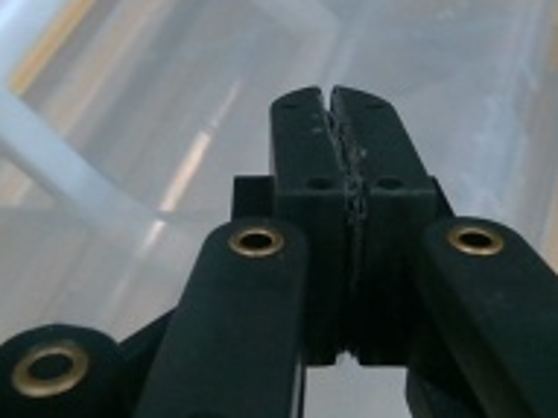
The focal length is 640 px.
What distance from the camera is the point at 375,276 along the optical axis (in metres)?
0.089

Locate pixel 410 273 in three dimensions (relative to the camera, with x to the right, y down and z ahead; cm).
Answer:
(1.7, 0.8, 8.4)

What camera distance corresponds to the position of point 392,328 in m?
0.092

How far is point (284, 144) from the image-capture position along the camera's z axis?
0.097 m

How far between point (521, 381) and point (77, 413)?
0.127 feet

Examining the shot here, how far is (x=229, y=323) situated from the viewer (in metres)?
0.065

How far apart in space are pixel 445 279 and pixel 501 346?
0.012 m

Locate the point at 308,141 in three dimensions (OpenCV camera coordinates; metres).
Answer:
(0.004, -0.011, 0.098)

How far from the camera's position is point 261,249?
0.263 ft

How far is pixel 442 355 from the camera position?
7.8 cm

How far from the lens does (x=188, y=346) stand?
6.2 cm

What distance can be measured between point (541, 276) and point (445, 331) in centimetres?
1.2

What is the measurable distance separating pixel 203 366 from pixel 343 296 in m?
0.035

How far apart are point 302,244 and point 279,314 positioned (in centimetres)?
1.3

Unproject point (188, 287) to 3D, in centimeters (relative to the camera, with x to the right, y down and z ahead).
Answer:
(-1.0, 0.9, 7.1)

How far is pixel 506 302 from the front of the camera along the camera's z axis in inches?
2.64

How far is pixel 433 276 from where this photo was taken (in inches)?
2.95
